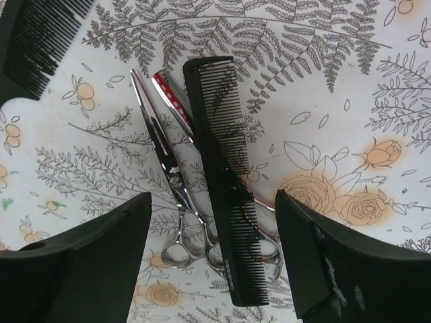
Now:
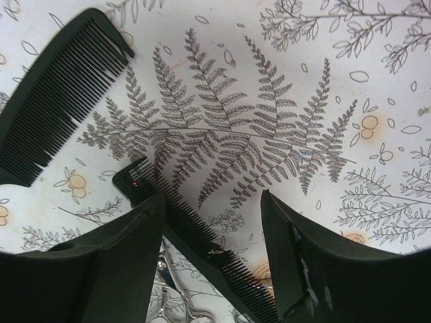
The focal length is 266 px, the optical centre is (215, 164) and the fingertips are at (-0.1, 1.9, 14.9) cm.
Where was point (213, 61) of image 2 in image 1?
out of view
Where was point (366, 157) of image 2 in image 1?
[403, 38]
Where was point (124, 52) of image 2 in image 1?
out of view
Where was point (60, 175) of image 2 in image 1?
[68, 85]
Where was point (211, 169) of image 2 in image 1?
[224, 66]
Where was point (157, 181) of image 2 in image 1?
[167, 85]
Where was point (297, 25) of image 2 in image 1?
out of view
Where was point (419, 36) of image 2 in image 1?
out of view
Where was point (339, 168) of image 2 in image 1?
[371, 56]
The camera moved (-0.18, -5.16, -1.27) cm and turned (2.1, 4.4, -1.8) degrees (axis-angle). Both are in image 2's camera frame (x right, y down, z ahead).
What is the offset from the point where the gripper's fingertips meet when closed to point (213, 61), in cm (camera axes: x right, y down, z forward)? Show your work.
In image 1: out of view, so can't triangulate
Estimated depth ≈ 13.8 cm
Right of the camera = (x - centre x) · depth / focal length = (213 - 215) · 13.8 / 266 = -0.1 cm
Down from the camera = (y - centre y) · depth / focal length = (61 - 164) · 13.8 / 266 = -5.3 cm
Offset = (right, down, depth) - fingertips = (-0.1, -5.3, 13.8) - (-0.1, 1.9, 14.9) = (0.0, -7.2, -1.1) cm
Between the fingers? no
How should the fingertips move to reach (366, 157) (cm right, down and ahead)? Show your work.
In image 1: (403, 38)
Lens distortion: small
Corrected for the turn = (403, 38) rotated by (-2.1, -4.4, 1.8) degrees = (375, 61)
Disparity in y = 61 - 157 = -96 px
Pixels from centre = 61 - 164 = -103 px
Depth = (focal length · move down - pixels from centre · move ahead) / disparity = (266 · (-5.16) - (-103) · (-1.27)) / (-96) = (-1372.56 - 130.81) / (-96) = -1503.37 / (-96) = 15.7 cm
Right of the camera = (x - centre x) · depth / focal length = (366 - 215) · 15.7 / 266 = 8.9 cm
Down from the camera = (y - centre y) · depth / focal length = (157 - 164) · 15.7 / 266 = -0.4 cm
Offset = (right, down, depth) - fingertips = (8.9, -0.4, 15.7) - (-0.1, 1.9, 14.9) = (9.0, -2.3, 0.8) cm
Between the fingers? no
